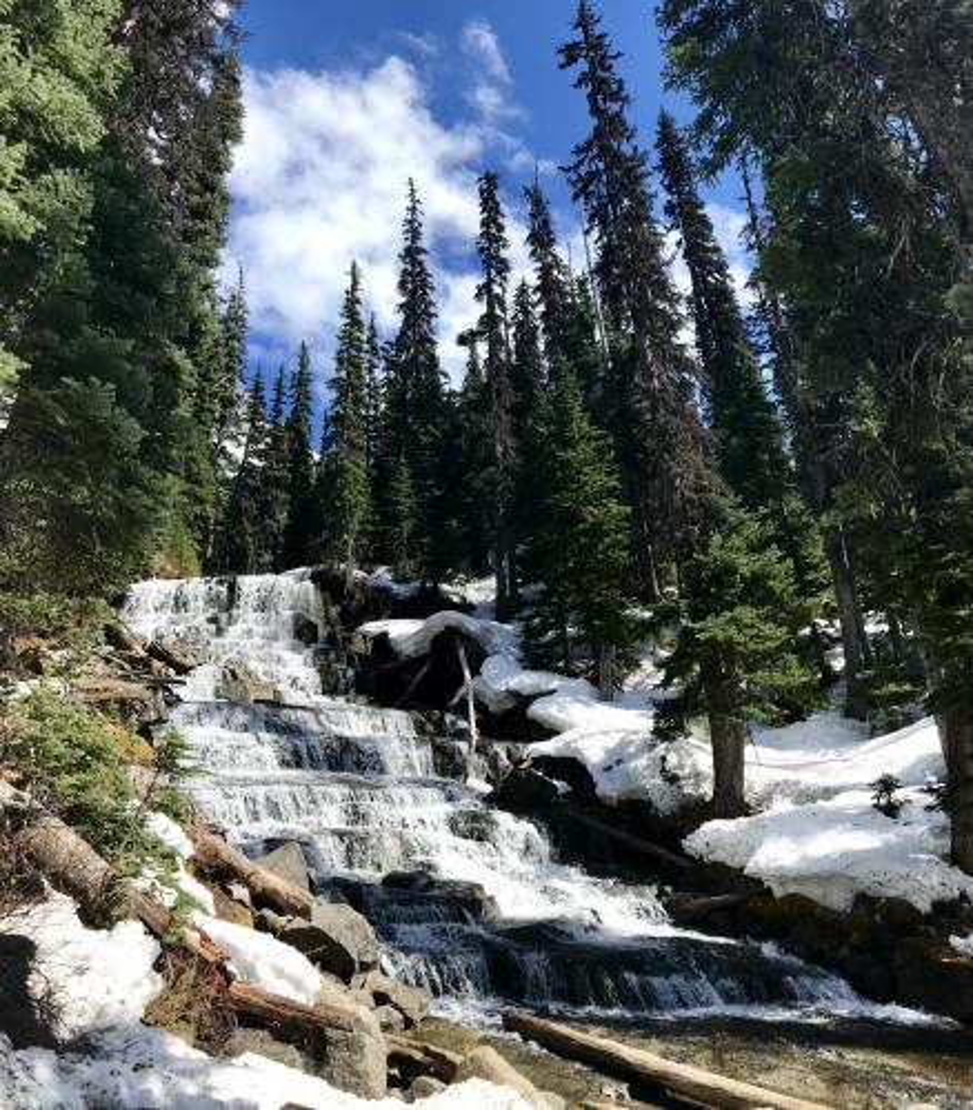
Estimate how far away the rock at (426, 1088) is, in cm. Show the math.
Endpoints: (409, 1098), (446, 1085)
True size ≈ 34.8 cm
Apparent size = sqrt((446 - 409)^2 + (1098 - 1085)^2) = 39 px
Focal length ≈ 850 px
Depth = focal length * true size / apparent size = 850 * 34.8 / 39 = 758.5 cm
